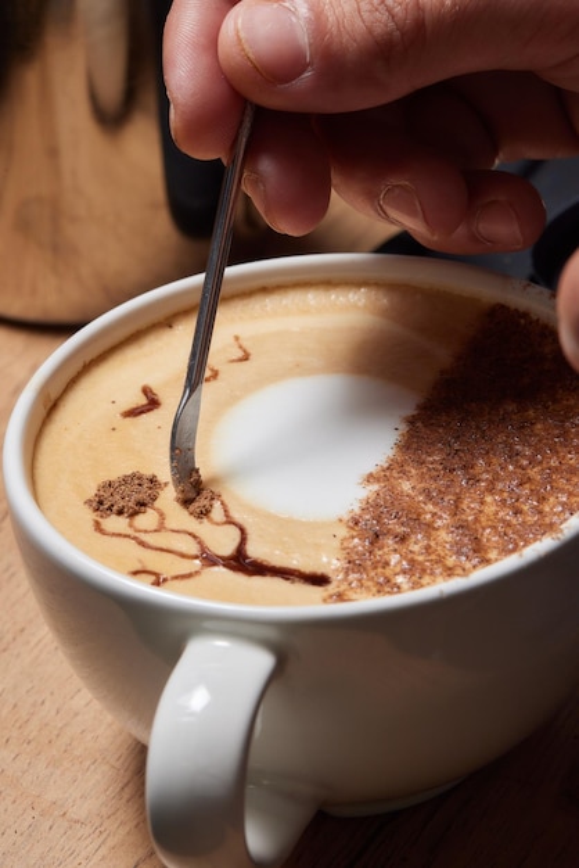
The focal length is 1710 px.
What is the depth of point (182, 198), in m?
0.42
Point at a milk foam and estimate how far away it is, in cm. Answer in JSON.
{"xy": [309, 441], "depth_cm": 30.9}
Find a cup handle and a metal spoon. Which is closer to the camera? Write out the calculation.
Cup handle: pixel (215, 763), depth ~ 24.6 cm
Metal spoon: pixel (207, 322), depth ~ 30.8 cm
Compare the depths: 24.6 < 30.8
Closer to the camera: cup handle
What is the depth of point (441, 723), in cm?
26.9
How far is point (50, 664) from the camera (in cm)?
33.3
